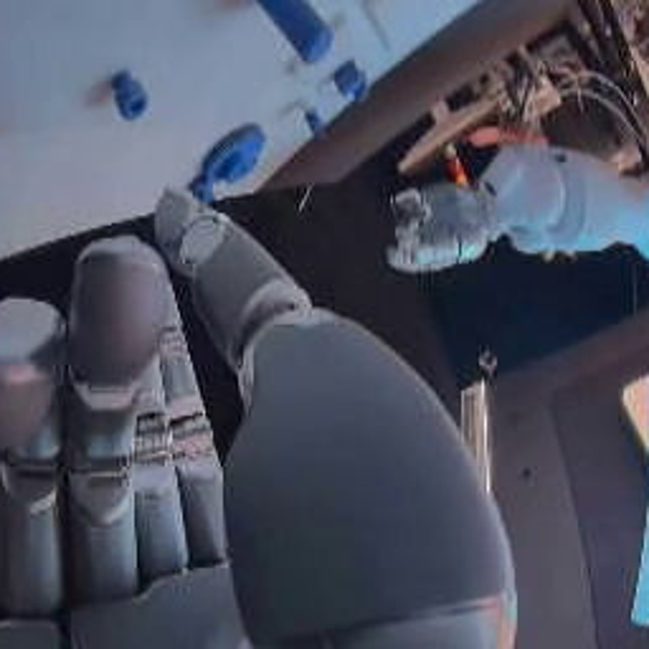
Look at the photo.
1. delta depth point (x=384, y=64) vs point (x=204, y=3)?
Estimated 20.6 cm.
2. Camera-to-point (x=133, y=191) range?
Around 22.0 cm.
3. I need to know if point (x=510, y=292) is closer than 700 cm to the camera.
yes
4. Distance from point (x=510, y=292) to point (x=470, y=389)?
Estimated: 74.3 cm.
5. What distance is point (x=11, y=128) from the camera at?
Looks like 9.3 cm.
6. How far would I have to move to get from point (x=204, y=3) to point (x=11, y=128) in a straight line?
~9.2 cm
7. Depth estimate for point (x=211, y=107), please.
It's 20.2 cm away.
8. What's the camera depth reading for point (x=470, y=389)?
The camera is 292.8 cm from point (x=470, y=389).
